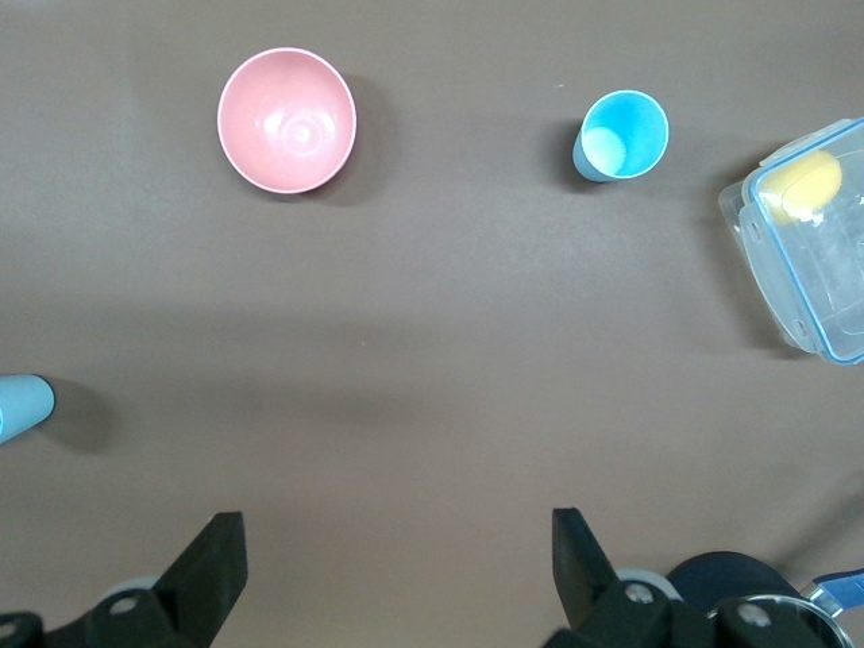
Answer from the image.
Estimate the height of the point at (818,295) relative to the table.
5.5 cm

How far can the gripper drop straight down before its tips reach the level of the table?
40.3 cm

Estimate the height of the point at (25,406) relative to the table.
5.0 cm

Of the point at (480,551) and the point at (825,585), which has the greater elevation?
The point at (825,585)

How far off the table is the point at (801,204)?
6.1 cm

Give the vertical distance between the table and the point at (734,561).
2.0 cm

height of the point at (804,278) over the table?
5.7 cm

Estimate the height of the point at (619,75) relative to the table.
0.0 cm

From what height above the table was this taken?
55.9 cm

